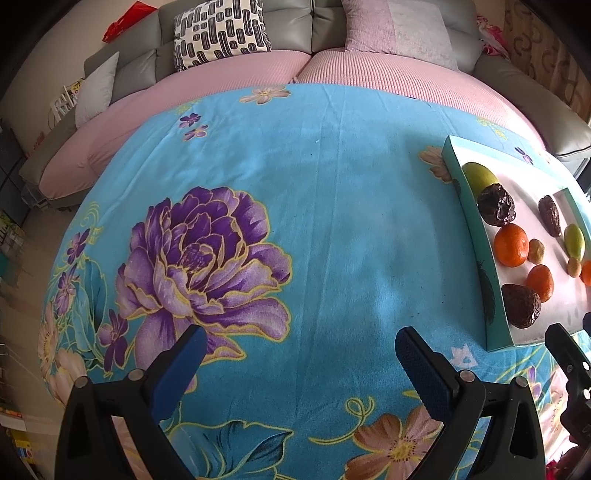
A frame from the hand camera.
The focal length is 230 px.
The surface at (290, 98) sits 29.1 cm from the camera.
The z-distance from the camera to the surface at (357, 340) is 13.7 cm.
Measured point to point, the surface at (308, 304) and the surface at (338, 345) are 3.5 cm apart.
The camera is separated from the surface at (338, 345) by 13.7 cm.
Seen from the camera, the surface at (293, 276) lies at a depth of 16.1 cm.
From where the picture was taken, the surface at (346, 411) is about 11.5 cm away.
